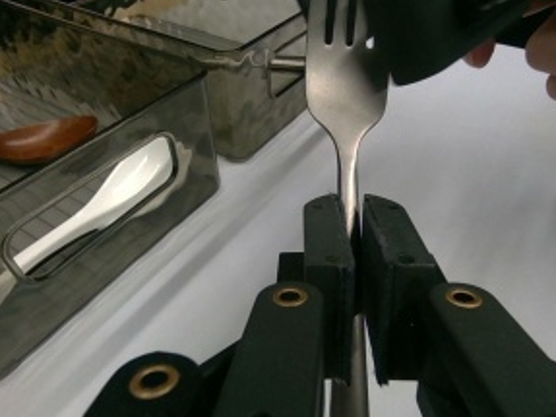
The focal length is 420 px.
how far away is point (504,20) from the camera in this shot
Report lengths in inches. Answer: Maybe 4.0 inches.
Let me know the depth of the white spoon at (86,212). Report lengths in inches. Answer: The depth is 7.2 inches.
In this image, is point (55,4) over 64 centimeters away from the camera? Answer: No.
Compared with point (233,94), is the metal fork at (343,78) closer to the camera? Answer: Yes.
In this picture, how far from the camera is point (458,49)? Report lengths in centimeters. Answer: Its depth is about 10.3 centimeters.
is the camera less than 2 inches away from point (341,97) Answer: No.
